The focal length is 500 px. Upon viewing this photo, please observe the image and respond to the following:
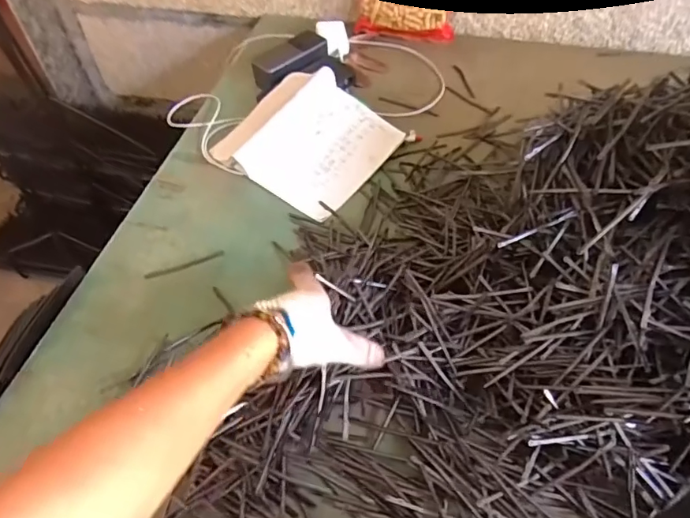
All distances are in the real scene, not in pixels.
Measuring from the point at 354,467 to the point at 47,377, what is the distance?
32.3 cm

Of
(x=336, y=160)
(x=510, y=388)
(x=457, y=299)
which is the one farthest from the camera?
(x=336, y=160)

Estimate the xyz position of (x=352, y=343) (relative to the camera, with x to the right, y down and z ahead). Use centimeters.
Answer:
(0.6, 7.2, 42.3)

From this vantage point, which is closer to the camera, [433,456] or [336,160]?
[433,456]

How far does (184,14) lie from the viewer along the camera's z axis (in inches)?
43.90

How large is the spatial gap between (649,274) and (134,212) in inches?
23.52

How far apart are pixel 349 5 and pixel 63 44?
30.35 inches

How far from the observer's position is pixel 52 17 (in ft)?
3.996

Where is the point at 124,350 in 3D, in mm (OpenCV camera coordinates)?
(-234, 97, 531)

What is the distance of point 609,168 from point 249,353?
0.358m

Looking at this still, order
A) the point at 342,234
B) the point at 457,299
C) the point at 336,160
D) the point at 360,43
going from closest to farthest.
the point at 457,299 → the point at 342,234 → the point at 336,160 → the point at 360,43

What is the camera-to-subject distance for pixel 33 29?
1.222 meters

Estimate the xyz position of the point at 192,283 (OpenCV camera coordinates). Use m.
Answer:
(-0.182, 0.029, 0.597)

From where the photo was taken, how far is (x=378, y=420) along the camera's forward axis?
48.3cm

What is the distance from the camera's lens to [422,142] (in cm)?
75.3

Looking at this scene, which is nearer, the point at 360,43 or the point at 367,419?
the point at 367,419

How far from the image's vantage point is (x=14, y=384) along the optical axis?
0.513 m

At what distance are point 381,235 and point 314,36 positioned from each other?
43.8 cm

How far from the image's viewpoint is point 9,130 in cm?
117.4

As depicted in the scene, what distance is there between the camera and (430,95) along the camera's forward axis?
83.6 cm

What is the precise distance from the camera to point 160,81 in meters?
1.263

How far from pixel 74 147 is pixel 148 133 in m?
0.230

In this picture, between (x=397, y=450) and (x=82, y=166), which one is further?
(x=82, y=166)
